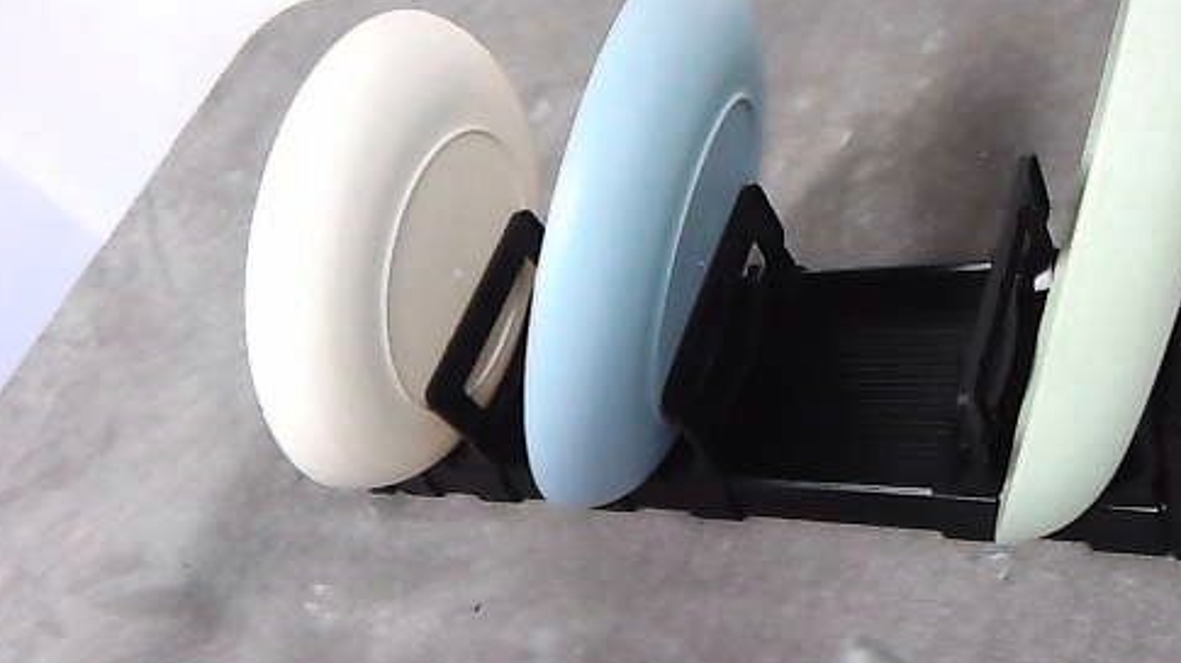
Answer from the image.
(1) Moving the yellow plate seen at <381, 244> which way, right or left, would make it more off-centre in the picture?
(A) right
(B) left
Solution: B
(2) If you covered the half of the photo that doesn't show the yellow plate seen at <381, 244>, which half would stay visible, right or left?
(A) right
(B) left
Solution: B
